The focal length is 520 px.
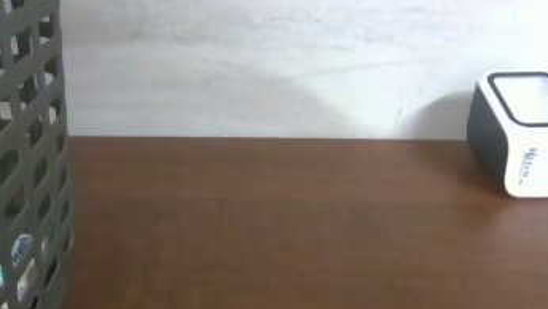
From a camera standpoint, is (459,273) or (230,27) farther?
(230,27)

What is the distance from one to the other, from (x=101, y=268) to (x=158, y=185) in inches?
5.51

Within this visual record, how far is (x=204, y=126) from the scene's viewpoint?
0.633 metres

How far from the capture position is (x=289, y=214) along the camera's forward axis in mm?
473

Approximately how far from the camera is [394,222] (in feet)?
1.520

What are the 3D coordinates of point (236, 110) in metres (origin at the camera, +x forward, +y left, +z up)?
(0.623, 0.046, 0.051)

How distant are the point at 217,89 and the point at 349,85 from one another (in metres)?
0.152

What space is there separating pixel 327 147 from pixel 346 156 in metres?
0.031

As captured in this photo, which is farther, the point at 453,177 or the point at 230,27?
the point at 230,27

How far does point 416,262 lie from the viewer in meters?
0.412

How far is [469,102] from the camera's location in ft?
2.031

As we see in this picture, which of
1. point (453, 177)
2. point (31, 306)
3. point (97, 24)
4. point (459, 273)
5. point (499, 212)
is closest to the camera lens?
point (31, 306)

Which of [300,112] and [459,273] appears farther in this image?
[300,112]

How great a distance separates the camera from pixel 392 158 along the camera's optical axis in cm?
58.5

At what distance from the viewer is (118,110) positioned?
623 millimetres

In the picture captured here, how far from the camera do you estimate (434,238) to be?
0.444 m

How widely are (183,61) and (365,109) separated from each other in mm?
217

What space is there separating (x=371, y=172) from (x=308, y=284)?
201 millimetres

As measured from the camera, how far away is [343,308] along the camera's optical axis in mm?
360

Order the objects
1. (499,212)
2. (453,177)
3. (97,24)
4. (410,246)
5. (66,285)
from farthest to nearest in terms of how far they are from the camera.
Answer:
(97,24), (453,177), (499,212), (410,246), (66,285)

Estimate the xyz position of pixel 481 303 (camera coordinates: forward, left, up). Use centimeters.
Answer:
(36.9, -14.7, -10.6)

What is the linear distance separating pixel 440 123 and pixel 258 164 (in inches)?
8.90

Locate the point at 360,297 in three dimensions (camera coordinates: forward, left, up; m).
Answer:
(0.371, -0.062, -0.103)
